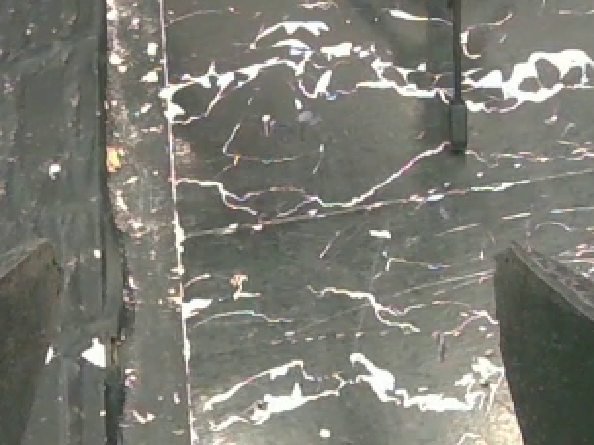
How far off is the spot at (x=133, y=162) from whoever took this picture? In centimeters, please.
37.4 cm
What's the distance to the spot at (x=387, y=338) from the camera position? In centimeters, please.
31.9 cm
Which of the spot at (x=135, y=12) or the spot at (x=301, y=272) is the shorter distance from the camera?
the spot at (x=301, y=272)
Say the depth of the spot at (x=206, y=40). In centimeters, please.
38.8 cm
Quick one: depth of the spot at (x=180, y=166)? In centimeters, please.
36.2 cm
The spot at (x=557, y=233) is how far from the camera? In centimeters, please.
32.6 cm
